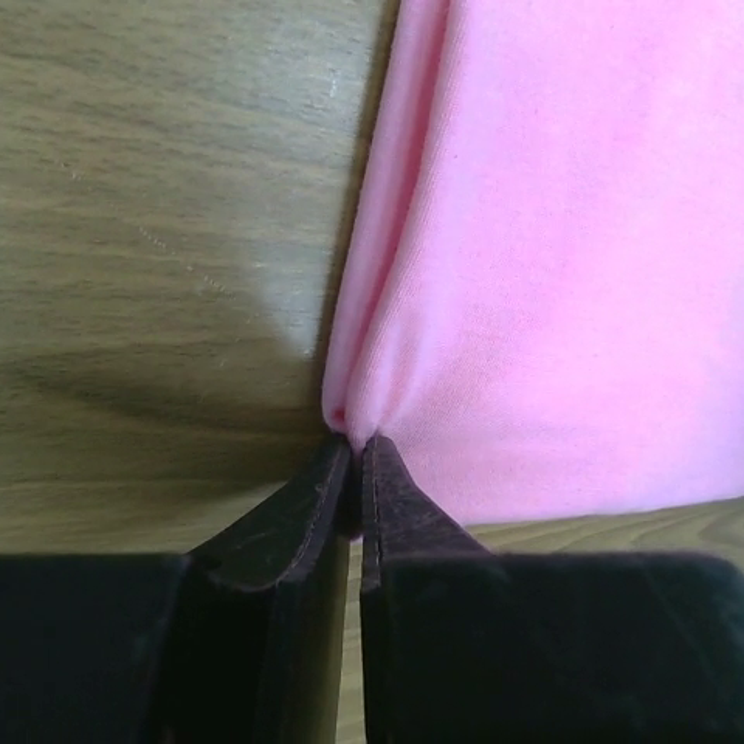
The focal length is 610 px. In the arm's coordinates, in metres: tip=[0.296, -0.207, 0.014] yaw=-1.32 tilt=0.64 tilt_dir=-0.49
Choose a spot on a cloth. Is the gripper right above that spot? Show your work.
Cloth: at (606, 301)
Going straight down, the gripper lands at: (358, 446)
Offset right in the image ~ 0.071 m
Offset up in the image ~ 0.028 m
Image right, in the arm's axes = (cos(yaw), sin(yaw)) = (cos(-1.32), sin(-1.32)) = (0.248, -0.969)
Image up, in the arm's axes = (-sin(yaw), cos(yaw)) = (0.969, 0.248)
Move = offset right * image right + offset up * image up = 0.071 * (0.248, -0.969) + 0.028 * (0.969, 0.248) = (0.045, -0.062) m
Target = tip + move = (0.296, -0.207) + (0.045, -0.062) = (0.341, -0.269) m
Length of the move = sqrt(0.045**2 + (-0.062)**2) = 0.077 m
Lined up (within 0.02 m)? 0.077 >= 0.02, so no
